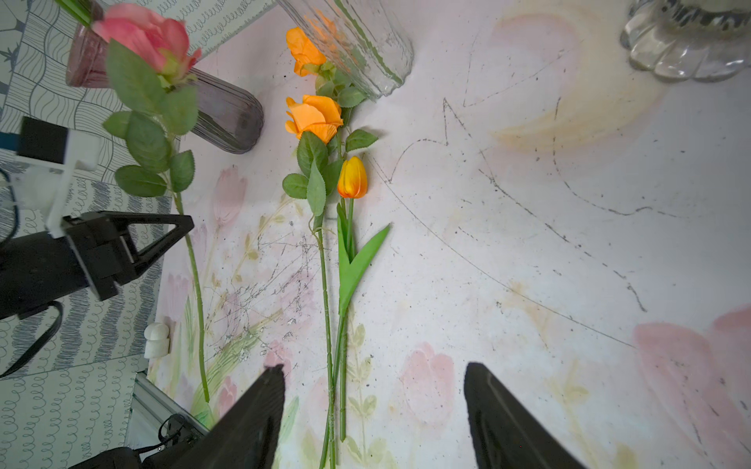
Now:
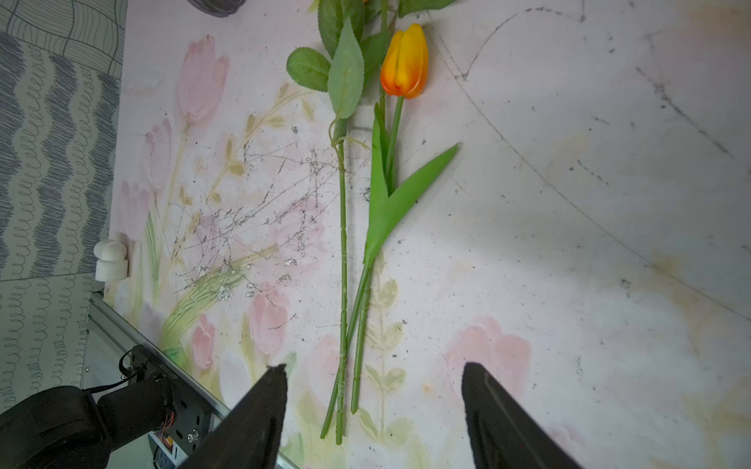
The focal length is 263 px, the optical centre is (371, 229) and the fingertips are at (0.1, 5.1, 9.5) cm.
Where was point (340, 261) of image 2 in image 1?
[324, 315]
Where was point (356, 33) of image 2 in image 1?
[321, 164]
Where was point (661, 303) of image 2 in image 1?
[520, 314]
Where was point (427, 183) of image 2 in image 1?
[374, 251]
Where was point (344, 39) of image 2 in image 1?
[313, 170]
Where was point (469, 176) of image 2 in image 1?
[399, 243]
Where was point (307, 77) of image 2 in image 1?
[295, 191]
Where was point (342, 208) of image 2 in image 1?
[323, 275]
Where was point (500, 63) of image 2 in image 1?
[408, 172]
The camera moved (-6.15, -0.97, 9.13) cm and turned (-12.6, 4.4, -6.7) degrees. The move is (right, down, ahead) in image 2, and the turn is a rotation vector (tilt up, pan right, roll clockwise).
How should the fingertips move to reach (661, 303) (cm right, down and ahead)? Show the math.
Same point in image 1: (520, 314)
Lens distortion: small
Corrected for the turn = (520, 314) rotated by (12.6, -4.4, 6.7) degrees = (481, 266)
Parallax in x = 481 − 661 = -180 px
Pixels from centre = 481 − 371 = 110 px
Depth = (focal length × move right − pixels from centre × move ahead) / parallax = (263 × (-6.15) − 110 × 9.13) / (-180) = (-1617.45 − 1004.3) / (-180) = -2621.75 / (-180) = 14.6 cm
Right of the camera ≈ 16.1 cm
Down from the camera ≈ 3.9 cm
Offset = (right, down, depth) − fingertips = (16.1, 3.9, 14.6) − (0.1, 5.1, 9.5) = (16.0, -1.2, 5.1) cm
Between the fingers? no
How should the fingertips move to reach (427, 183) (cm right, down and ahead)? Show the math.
Same point in image 1: (374, 251)
Lens distortion: small
Corrected for the turn = (374, 251) rotated by (12.6, -4.4, 6.7) degrees = (355, 192)
Parallax in x = 355 − 427 = -72 px
Pixels from centre = 355 − 371 = -16 px
Depth = (focal length × move right − pixels from centre × move ahead) / parallax = (263 × (-6.15) − (-16) × 9.13) / (-72) = (-1617.45 − (-146.08)) / (-72) = -1471.37 / (-72) = 20.4 cm
Right of the camera ≈ 4.3 cm
Down from the camera ≈ -3.3 cm
Offset = (right, down, depth) − fingertips = (4.3, -3.3, 20.4) − (0.1, 5.1, 9.5) = (4.2, -8.4, 10.9) cm
Between the fingers? no
